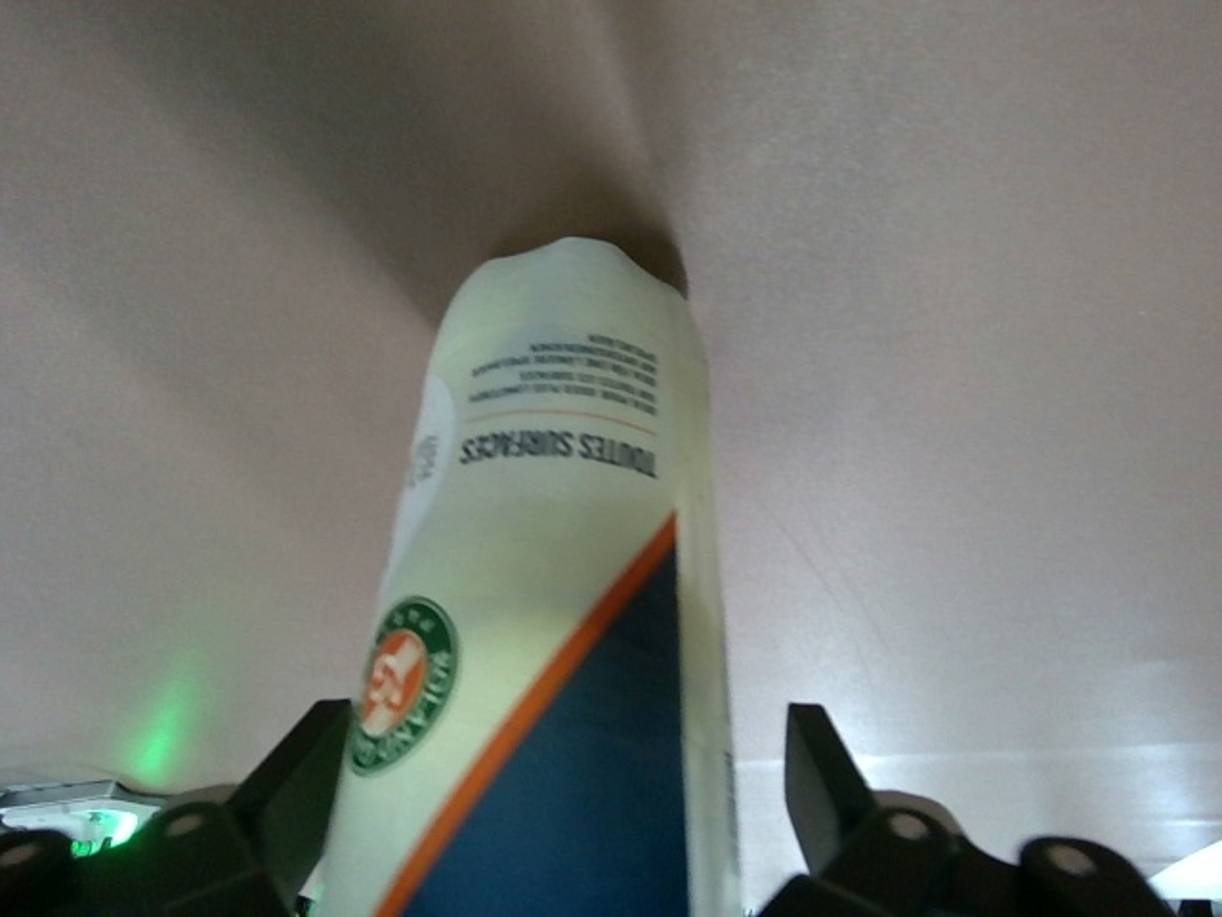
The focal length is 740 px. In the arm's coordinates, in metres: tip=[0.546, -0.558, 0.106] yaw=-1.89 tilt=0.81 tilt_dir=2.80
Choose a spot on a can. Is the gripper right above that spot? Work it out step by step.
Can: pixel (556, 633)
Going straight down, the gripper lands at: (587, 381)
Offset right in the picture ≈ 0.002 m
Offset up in the picture ≈ 0.058 m, after correcting for the viewing angle (in raw pixels, the point is below the landing spot)
Picture right, in the arm's axes = (cos(yaw), sin(yaw)) = (cos(-1.89), sin(-1.89)) = (-0.314, -0.949)
Picture up, in the arm's axes = (-sin(yaw), cos(yaw)) = (0.949, -0.314)
Move = offset right × picture right + offset up × picture up = 0.002 × (-0.314, -0.949) + 0.058 × (0.949, -0.314) = (0.054, -0.020) m
Goal = tip + move = (0.546, -0.558) + (0.054, -0.020) = (0.600, -0.578) m
Length of the move = √(0.054² + (-0.020)²) = 0.058 m
Lined up (within 0.02 m)? 0.058 ≥ 0.02, so no
